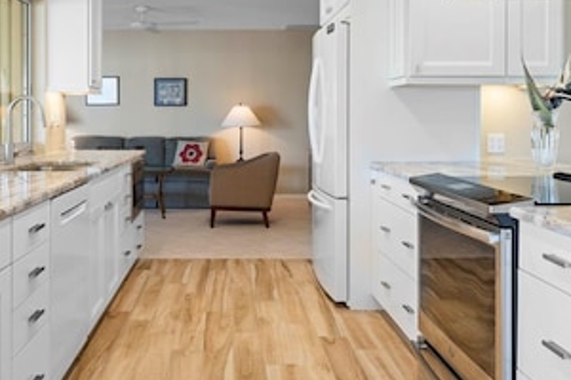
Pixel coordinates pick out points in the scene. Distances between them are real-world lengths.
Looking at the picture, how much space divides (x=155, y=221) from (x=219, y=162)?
5.95ft

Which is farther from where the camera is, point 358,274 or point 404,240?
point 358,274

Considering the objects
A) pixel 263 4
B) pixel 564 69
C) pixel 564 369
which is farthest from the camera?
pixel 263 4

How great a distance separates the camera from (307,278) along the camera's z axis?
14.2ft

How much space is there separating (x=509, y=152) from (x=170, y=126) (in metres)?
5.51

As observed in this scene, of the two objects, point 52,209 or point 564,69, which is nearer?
point 52,209

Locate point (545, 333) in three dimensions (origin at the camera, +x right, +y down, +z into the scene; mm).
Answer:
(704, 386, 1699)

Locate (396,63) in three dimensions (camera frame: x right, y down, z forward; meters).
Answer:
(0.66, -0.77, 3.46)

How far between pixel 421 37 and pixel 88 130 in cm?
610

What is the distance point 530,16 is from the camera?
336 cm

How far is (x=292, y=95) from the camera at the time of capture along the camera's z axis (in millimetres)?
8367

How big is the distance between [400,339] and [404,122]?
130 centimetres

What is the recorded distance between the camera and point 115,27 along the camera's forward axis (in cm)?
786

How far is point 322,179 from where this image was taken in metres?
4.01

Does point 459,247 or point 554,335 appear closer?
point 554,335

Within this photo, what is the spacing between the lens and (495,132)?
3.75 m

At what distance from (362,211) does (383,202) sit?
30 cm

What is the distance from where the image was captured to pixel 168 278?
4211mm

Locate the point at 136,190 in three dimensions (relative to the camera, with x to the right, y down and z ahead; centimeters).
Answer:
(-117, 0, 436)

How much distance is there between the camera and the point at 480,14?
3312mm

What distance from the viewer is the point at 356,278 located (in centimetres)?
367

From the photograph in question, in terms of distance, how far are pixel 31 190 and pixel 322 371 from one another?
1544 mm

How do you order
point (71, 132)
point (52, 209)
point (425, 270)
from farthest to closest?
1. point (71, 132)
2. point (425, 270)
3. point (52, 209)
